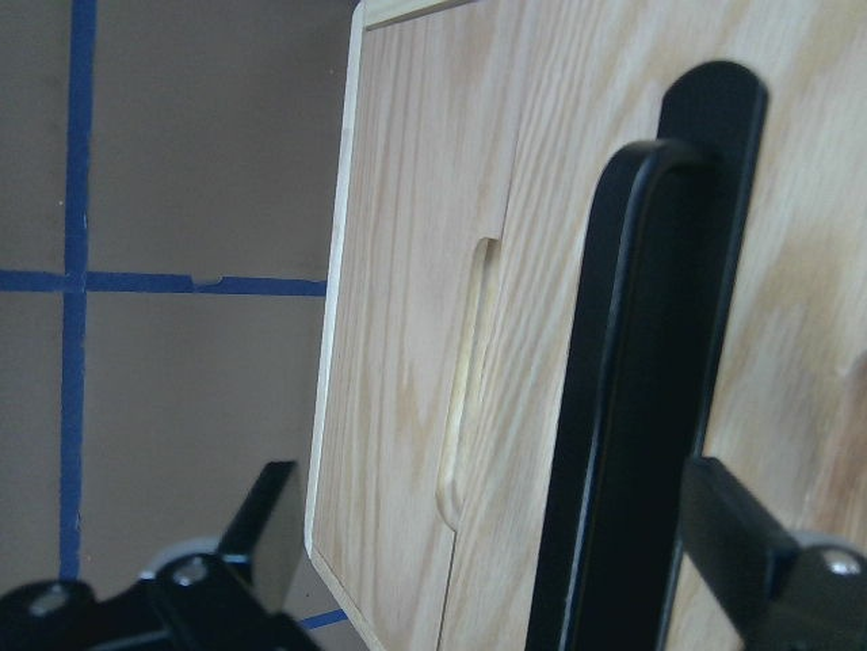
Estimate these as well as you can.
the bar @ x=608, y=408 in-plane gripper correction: 2.8 cm to the right, 2.0 cm up
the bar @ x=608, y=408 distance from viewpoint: 15.1 cm
